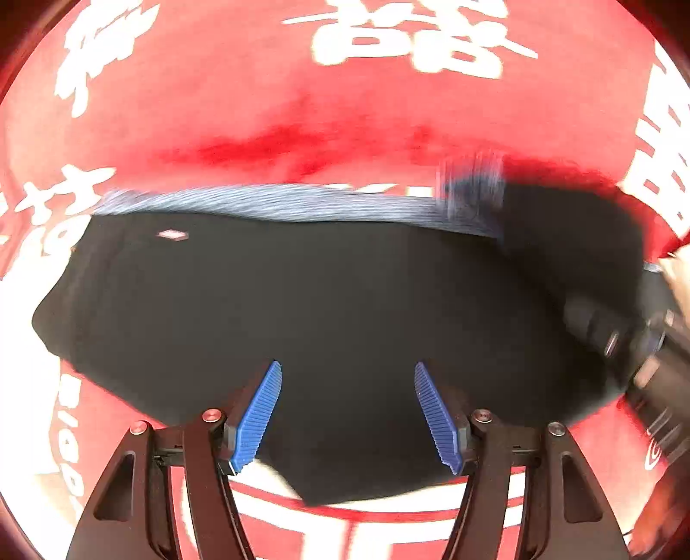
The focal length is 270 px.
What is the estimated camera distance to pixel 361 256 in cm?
21.8

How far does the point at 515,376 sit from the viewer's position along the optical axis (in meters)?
0.169

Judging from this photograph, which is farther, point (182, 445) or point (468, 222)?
point (468, 222)

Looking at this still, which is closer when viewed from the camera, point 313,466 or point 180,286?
point 313,466

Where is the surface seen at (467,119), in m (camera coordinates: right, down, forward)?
(0.108, -0.153, 0.181)

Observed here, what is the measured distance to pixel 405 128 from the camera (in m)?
0.202

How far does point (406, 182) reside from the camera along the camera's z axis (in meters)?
0.261

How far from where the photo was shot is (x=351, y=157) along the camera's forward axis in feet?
0.789

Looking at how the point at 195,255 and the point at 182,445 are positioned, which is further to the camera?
the point at 195,255

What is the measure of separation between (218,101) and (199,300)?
0.595ft

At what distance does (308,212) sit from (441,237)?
0.401ft

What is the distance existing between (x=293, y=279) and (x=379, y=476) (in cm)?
15.8

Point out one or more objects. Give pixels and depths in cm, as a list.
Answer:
- dark pants (328, 302): 19.8 cm
- red woven cloth (345, 116): 19.7 cm
- small pale label (173, 235): 22.3 cm

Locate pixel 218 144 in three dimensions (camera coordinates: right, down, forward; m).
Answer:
(-0.131, -0.153, 0.221)

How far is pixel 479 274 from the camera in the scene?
0.682 ft

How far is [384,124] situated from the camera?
20.1 centimetres

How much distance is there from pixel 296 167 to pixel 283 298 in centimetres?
14.6

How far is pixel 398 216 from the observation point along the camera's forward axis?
0.781 feet
